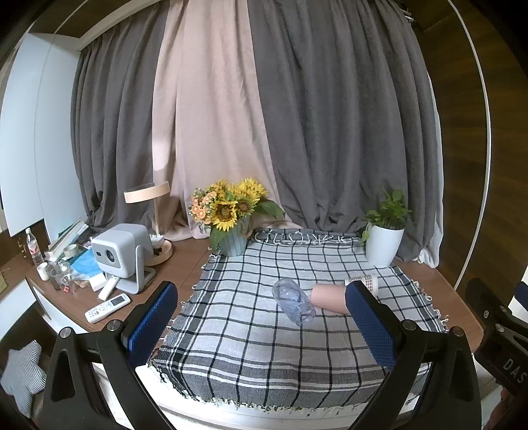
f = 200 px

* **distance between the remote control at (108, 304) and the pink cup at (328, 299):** 24.3 inches
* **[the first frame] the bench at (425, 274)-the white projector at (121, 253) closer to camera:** the white projector
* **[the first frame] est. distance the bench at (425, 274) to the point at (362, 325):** 29.6 inches
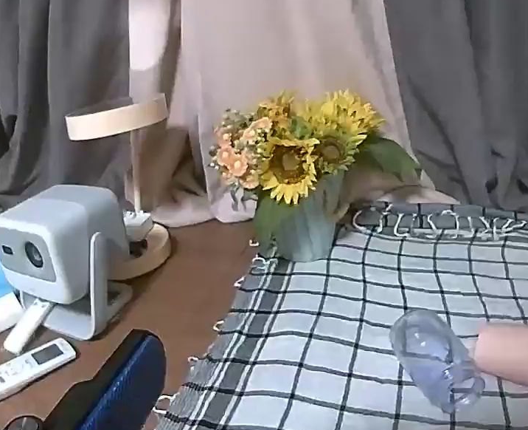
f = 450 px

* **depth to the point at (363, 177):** 32.4 inches
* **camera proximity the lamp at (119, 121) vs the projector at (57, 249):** the projector
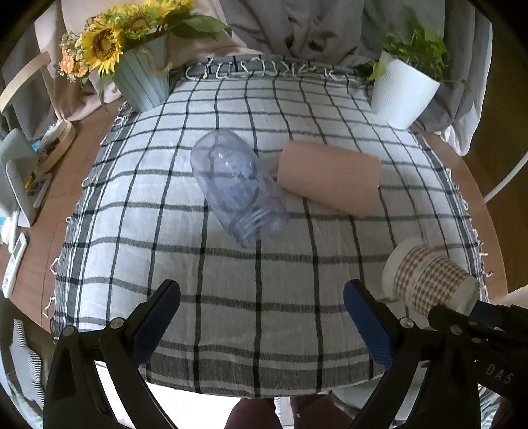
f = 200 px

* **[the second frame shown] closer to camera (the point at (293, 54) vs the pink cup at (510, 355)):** the pink cup at (510, 355)
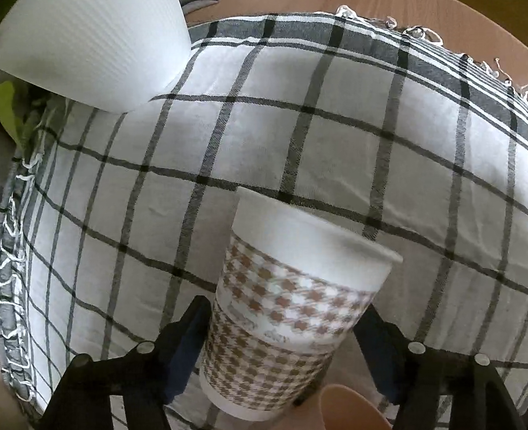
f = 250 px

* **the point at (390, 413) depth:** 4.1 inches
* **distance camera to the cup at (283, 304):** 2.9 inches
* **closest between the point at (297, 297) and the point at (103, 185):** the point at (297, 297)
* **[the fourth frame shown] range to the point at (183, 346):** 3.0 inches
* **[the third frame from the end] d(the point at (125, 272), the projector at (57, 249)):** 8.5 inches
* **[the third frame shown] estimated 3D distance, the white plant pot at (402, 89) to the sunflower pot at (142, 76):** 19.7 inches
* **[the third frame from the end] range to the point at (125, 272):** 29.4 inches
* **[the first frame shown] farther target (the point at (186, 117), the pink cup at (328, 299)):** the point at (186, 117)
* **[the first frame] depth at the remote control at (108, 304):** 17.1 inches
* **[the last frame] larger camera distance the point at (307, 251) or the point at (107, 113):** the point at (107, 113)
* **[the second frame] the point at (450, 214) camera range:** 30.9 inches
